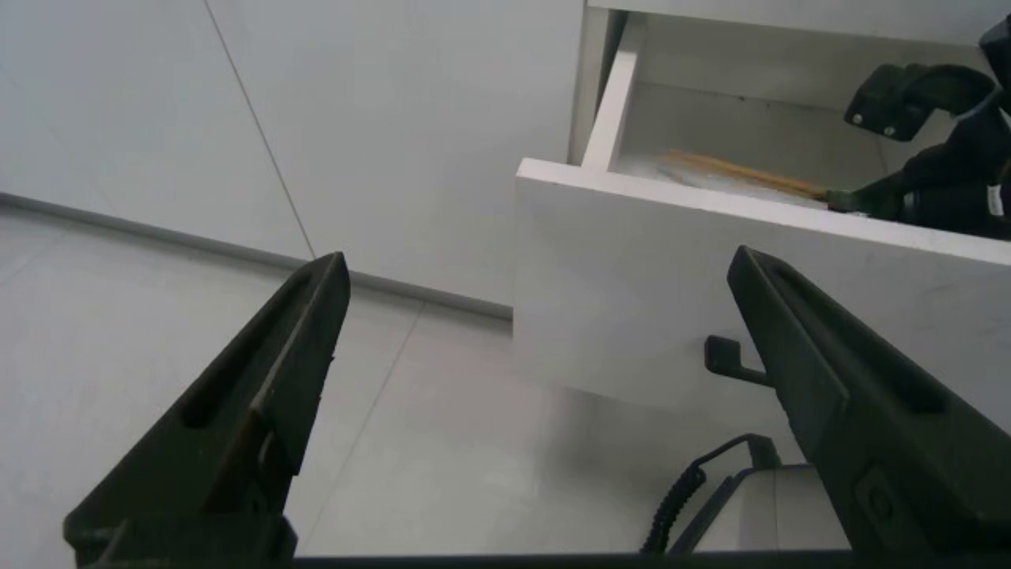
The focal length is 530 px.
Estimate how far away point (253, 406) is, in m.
0.084
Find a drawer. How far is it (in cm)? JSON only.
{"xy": [729, 92], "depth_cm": 64.1}
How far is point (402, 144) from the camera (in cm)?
57.9
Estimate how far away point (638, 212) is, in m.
0.282
